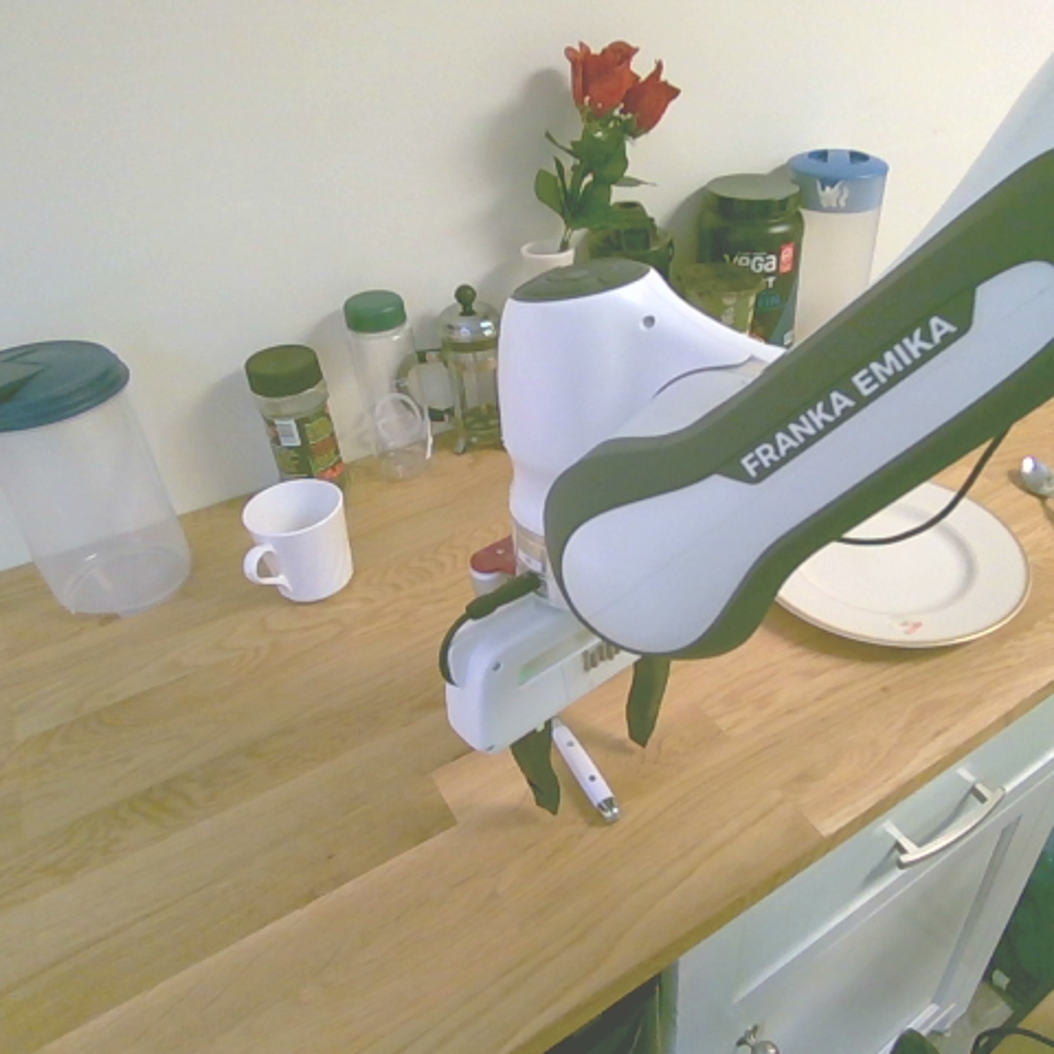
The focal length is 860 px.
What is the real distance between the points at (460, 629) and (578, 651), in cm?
7.9
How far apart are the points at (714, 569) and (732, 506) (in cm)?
2.6
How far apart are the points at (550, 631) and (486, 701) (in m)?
0.05
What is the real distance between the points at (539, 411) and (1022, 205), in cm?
23.3
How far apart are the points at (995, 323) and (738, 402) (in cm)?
8.5
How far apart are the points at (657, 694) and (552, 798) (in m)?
0.10
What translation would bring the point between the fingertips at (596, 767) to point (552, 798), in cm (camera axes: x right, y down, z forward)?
-2.7, 0.8, -4.3
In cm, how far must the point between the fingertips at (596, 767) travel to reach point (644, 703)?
5.6
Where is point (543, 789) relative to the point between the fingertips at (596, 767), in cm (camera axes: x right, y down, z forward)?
-3.2, 0.0, -4.9
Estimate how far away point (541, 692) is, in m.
0.50
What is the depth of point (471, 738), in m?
0.48
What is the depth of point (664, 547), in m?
0.32
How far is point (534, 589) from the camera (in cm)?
47.7
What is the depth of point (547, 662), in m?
0.49
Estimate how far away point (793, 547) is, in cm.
30.5
